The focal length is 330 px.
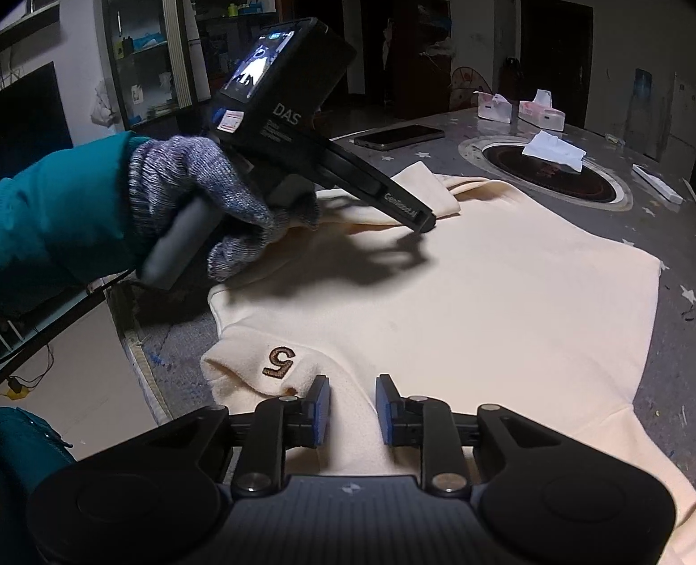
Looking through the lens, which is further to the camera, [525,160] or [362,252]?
[525,160]

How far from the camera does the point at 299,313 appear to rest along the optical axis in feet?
0.69

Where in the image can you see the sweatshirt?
(485, 308)

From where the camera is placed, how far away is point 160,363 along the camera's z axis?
194 mm

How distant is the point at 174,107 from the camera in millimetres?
1407

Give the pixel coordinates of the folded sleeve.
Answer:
[422,187]

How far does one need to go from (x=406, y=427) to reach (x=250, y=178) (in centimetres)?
15.3

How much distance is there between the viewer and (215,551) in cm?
3.4

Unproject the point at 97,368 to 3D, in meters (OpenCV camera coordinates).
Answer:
(-1.004, 0.325, 1.016)

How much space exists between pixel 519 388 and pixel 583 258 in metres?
0.17

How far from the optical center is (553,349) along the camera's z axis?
0.566ft

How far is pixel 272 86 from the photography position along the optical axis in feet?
0.45

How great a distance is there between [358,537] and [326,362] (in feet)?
0.42

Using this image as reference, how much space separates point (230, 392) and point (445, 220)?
238 mm

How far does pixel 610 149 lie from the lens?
24.51 inches

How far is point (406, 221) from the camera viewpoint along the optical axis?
0.20 m

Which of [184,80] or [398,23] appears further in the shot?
[398,23]

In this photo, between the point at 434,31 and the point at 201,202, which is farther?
the point at 434,31

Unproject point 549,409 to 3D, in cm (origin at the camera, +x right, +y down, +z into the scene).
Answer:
(10.6, 6.5, 14.2)
